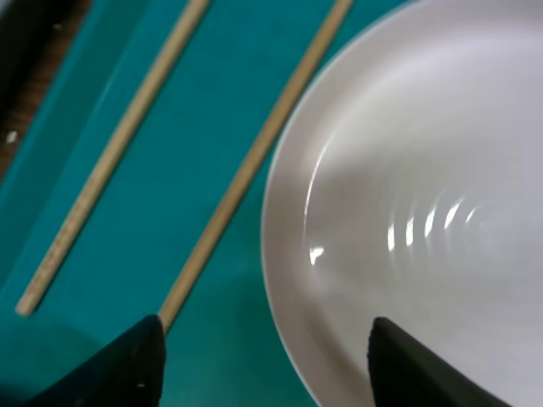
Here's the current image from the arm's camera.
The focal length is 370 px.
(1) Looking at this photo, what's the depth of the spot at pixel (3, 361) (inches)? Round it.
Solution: 7 inches
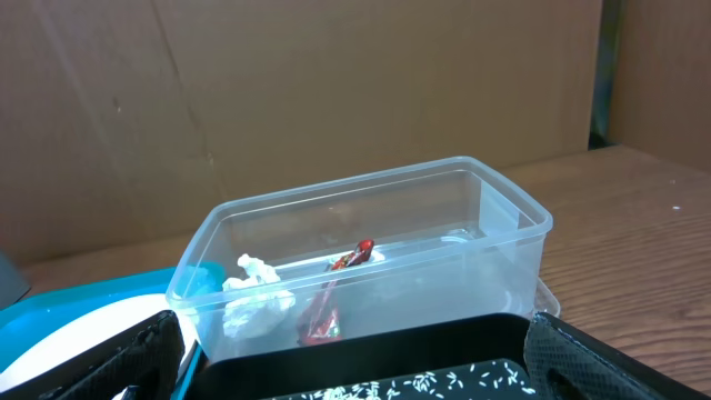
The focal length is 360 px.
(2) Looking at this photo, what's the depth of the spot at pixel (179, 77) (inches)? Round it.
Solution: 21 inches
